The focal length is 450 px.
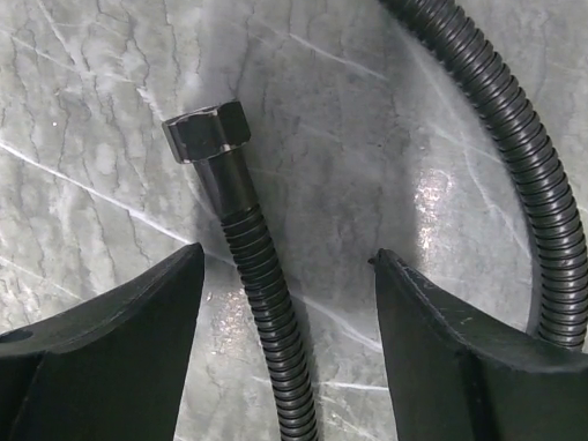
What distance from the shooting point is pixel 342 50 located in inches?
5.26

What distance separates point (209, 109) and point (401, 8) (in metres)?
0.061

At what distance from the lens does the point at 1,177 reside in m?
0.155

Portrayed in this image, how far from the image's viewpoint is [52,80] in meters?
0.143

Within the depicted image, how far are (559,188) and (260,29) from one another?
102mm

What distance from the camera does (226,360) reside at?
0.170m

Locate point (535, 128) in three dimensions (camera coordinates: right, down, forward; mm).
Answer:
(72, -27, 130)

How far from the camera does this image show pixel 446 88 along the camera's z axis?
0.441ft

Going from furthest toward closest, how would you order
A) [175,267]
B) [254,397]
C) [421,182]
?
[254,397], [421,182], [175,267]

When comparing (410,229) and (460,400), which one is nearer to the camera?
(460,400)

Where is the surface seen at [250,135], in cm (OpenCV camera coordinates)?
(-1.3, -2.6, 13.6)

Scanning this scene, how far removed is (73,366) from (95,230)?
0.097m

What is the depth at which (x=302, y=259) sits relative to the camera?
6.11 inches

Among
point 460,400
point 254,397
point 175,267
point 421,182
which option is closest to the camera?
point 460,400

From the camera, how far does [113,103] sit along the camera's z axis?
14.4 centimetres

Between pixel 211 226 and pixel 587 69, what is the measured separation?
127 millimetres

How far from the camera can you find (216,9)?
133mm

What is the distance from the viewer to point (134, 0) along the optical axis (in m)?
0.134

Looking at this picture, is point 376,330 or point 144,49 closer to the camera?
point 144,49

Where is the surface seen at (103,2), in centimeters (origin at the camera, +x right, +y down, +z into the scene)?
(-5.7, -6.6, 13.5)

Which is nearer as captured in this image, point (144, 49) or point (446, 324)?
point (446, 324)

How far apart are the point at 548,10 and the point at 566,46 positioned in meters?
0.012

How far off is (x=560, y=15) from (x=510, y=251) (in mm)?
74
